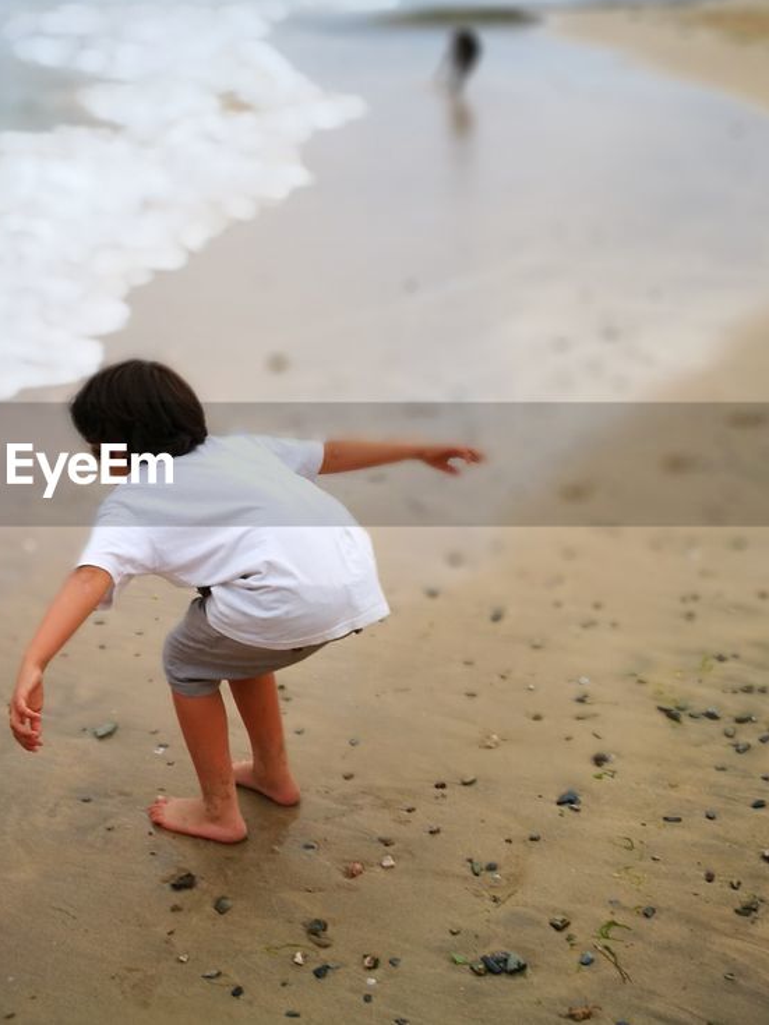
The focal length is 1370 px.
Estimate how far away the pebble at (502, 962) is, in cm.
294.8
